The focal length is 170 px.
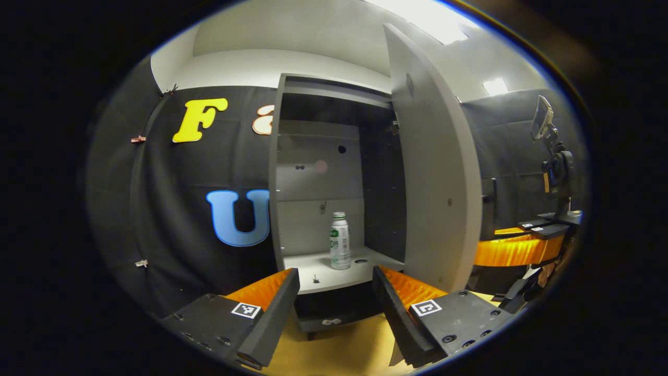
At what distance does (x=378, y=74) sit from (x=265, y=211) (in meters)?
1.857

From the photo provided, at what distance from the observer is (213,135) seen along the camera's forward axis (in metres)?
0.640

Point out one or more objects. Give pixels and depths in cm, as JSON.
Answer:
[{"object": "cabinet shelf", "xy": [334, 274], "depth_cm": 43.9}]

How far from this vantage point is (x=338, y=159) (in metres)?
0.691

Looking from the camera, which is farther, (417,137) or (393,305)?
(417,137)

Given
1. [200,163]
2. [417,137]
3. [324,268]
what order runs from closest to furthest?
[417,137] < [324,268] < [200,163]

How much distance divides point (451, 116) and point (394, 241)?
18.15 inches

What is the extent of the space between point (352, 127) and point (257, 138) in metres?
0.478

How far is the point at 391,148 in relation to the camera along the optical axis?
0.517 metres

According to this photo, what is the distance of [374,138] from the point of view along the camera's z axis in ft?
1.998

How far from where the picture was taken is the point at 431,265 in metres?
0.345

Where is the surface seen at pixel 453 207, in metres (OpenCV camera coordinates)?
(0.271, 0.044, 0.304)

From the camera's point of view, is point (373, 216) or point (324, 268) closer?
point (324, 268)

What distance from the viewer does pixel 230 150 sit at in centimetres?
68.3

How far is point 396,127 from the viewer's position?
0.473 m

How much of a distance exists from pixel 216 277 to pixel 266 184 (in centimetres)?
61.4

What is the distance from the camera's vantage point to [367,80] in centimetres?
129.9

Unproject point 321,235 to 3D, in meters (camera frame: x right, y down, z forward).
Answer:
(-0.046, 0.205, 0.643)
